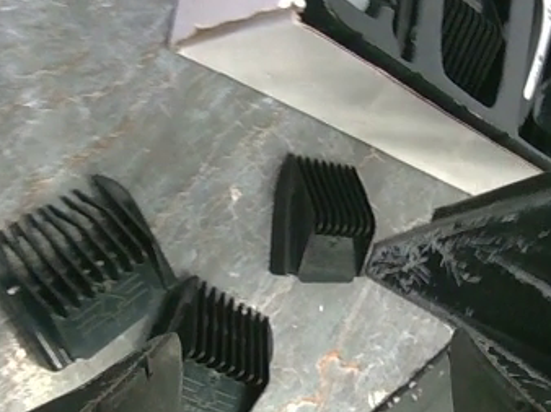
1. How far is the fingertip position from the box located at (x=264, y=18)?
~95 millimetres.
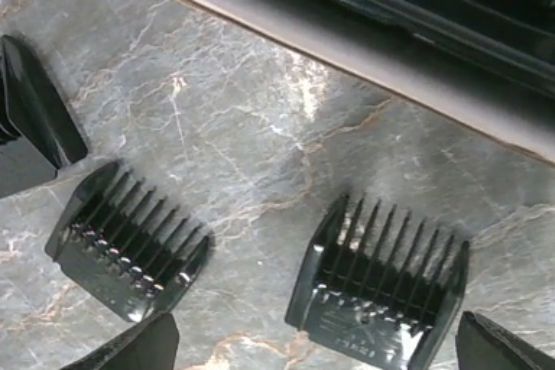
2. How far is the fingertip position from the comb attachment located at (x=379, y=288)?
~30 millimetres.
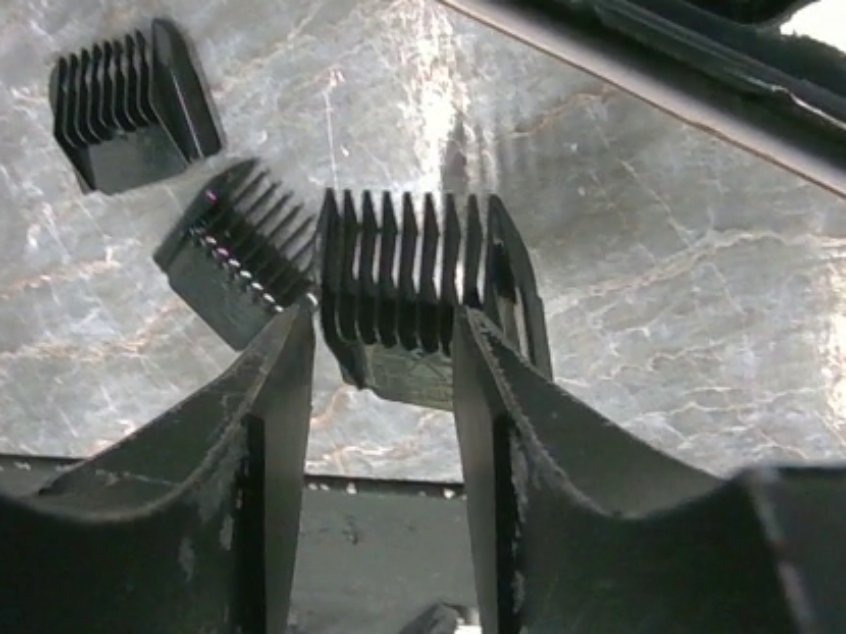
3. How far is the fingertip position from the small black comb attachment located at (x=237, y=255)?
~95 millimetres.
